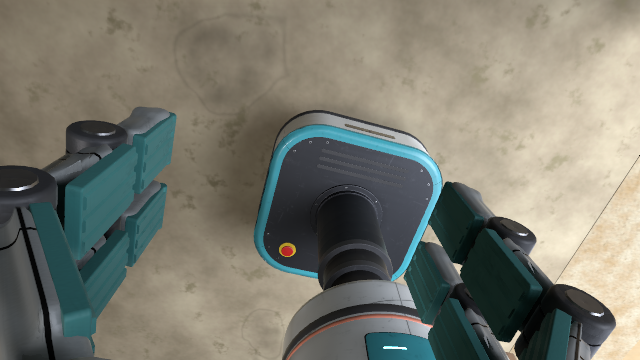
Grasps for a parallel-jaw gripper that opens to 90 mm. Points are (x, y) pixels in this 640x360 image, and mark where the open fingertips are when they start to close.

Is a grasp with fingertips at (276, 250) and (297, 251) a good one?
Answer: Yes

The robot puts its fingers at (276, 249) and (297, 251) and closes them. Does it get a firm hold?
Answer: Yes

